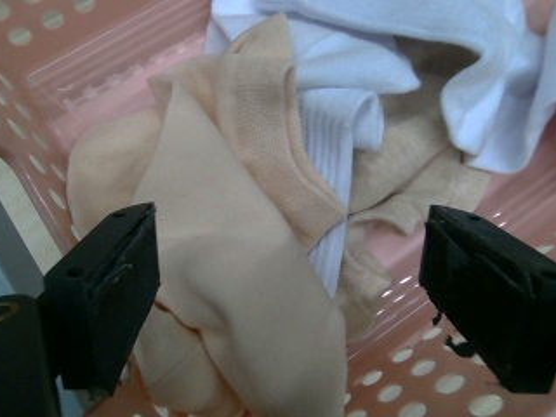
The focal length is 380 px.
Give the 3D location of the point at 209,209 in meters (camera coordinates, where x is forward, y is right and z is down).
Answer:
(0.124, -0.023, 0.000)

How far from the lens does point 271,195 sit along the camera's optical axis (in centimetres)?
13.8

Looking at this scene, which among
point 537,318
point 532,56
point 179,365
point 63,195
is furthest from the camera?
point 532,56

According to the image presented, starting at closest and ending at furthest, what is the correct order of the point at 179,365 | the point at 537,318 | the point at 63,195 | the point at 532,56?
1. the point at 537,318
2. the point at 179,365
3. the point at 63,195
4. the point at 532,56

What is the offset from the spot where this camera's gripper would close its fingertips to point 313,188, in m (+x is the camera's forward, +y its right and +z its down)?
(0.028, 0.009, -0.015)

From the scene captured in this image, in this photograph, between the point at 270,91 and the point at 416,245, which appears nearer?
the point at 270,91

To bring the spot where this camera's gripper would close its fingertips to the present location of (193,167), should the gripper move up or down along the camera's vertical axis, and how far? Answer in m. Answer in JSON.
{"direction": "up", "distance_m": 0.021}

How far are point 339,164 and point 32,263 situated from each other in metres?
0.106

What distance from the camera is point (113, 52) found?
174 mm

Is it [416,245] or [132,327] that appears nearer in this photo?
[132,327]

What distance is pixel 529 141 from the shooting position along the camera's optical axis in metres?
0.162

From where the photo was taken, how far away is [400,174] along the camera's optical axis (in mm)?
156

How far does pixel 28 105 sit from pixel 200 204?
3.89 inches

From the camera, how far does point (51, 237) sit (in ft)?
0.388

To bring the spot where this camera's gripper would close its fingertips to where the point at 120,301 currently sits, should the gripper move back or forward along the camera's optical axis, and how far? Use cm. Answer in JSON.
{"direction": "back", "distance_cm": 4.3}

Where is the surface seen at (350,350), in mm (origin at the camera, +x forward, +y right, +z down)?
(168, 32, 62)

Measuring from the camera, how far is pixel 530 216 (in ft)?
0.613

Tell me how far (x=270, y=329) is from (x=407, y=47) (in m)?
0.128

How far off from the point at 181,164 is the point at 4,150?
0.055m

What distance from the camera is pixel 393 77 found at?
0.141 m

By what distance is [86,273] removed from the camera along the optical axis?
62 millimetres

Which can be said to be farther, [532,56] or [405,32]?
[532,56]

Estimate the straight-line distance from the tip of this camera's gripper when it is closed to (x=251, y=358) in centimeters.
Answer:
3.7

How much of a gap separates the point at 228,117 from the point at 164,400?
9.5 centimetres

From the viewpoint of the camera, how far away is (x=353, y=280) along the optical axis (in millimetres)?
158

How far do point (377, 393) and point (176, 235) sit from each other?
91mm

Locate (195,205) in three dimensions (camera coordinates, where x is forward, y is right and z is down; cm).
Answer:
(12.3, -2.7, -0.1)
